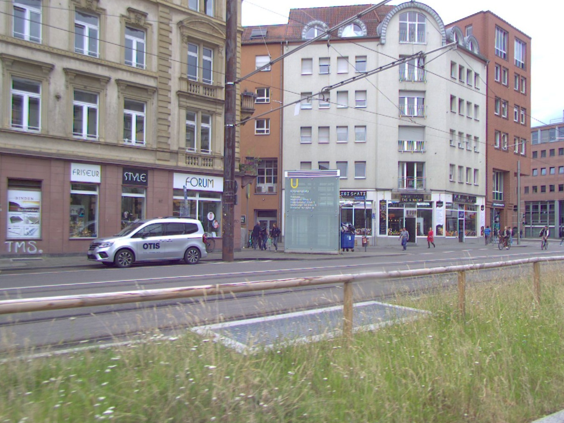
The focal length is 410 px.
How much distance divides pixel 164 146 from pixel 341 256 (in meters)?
10.2

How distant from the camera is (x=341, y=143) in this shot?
118ft

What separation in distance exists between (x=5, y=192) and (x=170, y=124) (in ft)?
26.0

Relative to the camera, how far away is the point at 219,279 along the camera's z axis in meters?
10.3

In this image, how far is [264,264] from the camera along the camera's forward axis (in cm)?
1471

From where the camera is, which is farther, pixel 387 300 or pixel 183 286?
pixel 183 286

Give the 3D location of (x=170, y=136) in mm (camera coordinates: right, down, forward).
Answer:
(-5639, -3638, 20580)

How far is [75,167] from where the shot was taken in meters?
17.7

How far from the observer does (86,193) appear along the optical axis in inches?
874

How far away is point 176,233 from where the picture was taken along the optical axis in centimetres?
1580

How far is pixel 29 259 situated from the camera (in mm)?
15040

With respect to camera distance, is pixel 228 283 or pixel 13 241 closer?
pixel 228 283

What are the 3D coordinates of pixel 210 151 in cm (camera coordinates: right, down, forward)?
(-390, -311, 2217)

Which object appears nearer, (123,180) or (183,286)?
(183,286)

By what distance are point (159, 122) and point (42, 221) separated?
22.8 ft

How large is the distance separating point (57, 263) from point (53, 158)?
485 cm

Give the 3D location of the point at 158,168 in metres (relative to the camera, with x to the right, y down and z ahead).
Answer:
(-6.11, -2.06, 20.07)

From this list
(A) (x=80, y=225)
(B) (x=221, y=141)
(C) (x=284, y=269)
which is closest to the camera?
(C) (x=284, y=269)

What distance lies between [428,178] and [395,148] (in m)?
3.76

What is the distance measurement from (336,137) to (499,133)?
59.6ft

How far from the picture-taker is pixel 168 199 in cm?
2041

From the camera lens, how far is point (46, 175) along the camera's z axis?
1695 centimetres

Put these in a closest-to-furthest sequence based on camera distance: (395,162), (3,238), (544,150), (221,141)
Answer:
(3,238) < (221,141) < (395,162) < (544,150)
